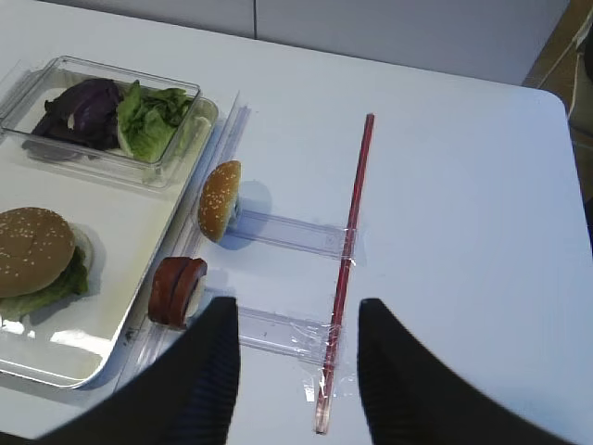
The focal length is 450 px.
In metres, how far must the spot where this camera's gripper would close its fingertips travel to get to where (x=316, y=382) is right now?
0.324

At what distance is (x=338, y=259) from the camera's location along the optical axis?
1.611 ft

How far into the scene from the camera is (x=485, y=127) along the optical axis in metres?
0.620

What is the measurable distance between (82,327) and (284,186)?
258 mm

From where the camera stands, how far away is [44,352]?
41.7 centimetres

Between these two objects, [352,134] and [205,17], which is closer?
[352,134]

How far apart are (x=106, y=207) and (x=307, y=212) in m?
0.225

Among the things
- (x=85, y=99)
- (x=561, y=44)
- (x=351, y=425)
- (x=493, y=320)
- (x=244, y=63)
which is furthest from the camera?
(x=561, y=44)

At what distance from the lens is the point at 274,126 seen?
23.47 inches

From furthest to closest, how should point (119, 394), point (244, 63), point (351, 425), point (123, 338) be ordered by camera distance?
point (244, 63)
point (123, 338)
point (351, 425)
point (119, 394)

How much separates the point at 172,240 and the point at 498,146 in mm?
429

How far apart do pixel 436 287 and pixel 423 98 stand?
29.3 centimetres

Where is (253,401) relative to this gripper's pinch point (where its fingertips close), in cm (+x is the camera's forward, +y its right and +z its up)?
(28.5, -4.0, -13.9)

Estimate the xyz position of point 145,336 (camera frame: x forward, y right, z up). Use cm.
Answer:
(43.2, -14.6, -12.1)

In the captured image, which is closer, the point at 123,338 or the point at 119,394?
the point at 119,394

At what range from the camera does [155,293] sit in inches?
15.53

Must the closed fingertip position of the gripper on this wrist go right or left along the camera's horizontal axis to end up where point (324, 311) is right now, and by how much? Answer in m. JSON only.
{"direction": "right", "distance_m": 0.026}

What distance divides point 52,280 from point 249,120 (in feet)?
1.006

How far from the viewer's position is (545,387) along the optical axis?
1.398 feet

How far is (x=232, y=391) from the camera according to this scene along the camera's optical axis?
0.110 meters

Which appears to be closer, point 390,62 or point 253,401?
point 253,401

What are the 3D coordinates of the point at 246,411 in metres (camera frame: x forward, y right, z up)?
(0.399, -0.046, -0.178)

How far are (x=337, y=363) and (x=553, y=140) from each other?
43.0 cm

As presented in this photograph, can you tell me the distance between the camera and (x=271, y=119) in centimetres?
60.3

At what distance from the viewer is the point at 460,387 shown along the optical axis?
3.02 inches

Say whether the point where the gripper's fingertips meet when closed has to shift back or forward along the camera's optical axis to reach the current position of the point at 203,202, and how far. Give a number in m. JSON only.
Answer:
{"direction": "forward", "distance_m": 0.320}

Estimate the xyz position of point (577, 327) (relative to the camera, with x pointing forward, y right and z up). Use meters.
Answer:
(0.463, 0.283, -0.121)
